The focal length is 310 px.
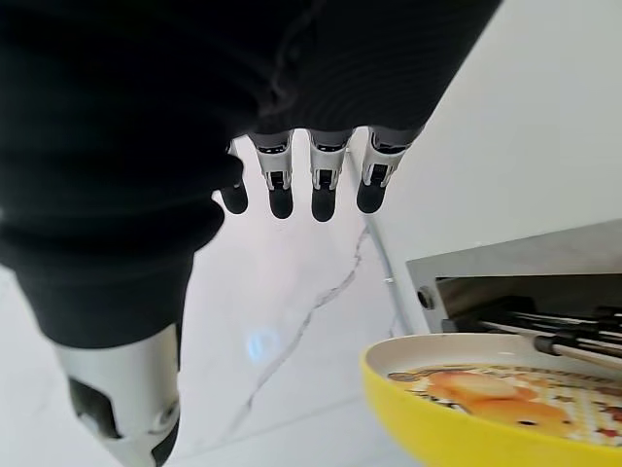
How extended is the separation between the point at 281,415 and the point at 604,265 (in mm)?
476

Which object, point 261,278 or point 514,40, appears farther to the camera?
point 261,278

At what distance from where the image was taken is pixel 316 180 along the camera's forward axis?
0.559ft

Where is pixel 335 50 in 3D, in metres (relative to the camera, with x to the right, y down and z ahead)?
(0.008, -0.040, 0.062)

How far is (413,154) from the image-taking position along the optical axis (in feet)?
1.347

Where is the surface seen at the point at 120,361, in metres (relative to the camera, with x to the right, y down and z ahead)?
(-0.036, 0.023, 0.062)

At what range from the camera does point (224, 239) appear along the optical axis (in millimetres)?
522

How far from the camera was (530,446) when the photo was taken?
8.8cm

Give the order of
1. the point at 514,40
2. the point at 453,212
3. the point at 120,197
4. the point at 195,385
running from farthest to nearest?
the point at 195,385, the point at 453,212, the point at 514,40, the point at 120,197

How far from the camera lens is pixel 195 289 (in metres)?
0.520

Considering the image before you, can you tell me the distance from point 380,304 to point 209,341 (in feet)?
0.973

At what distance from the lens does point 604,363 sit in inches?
5.64

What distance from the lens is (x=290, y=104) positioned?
0.074 meters

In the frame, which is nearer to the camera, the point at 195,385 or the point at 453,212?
the point at 453,212

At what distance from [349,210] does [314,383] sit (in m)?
0.300

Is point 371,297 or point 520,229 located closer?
point 520,229

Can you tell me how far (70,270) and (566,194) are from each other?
0.246m

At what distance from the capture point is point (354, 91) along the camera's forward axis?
0.074 m

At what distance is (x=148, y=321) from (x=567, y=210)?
238 mm

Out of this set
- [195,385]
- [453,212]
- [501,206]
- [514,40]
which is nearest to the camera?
[514,40]

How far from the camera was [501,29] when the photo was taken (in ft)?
0.661

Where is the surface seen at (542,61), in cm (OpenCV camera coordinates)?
(14.2, -10.8, 17.8)

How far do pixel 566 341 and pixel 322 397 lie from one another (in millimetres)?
416
